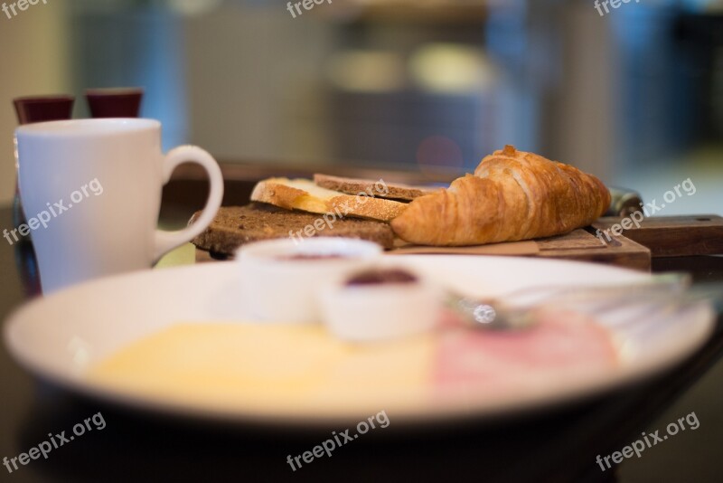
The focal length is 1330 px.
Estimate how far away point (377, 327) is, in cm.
56.1
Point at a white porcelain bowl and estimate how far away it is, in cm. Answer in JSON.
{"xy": [297, 273], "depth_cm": 59.9}
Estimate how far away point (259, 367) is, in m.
0.544
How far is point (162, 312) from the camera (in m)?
0.616
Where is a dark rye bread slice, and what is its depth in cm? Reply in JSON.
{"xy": [281, 226], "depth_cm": 80.4}
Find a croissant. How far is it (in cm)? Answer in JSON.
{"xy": [505, 203], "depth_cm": 78.6}
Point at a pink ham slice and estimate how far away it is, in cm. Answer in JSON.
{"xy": [521, 356], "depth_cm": 53.4}
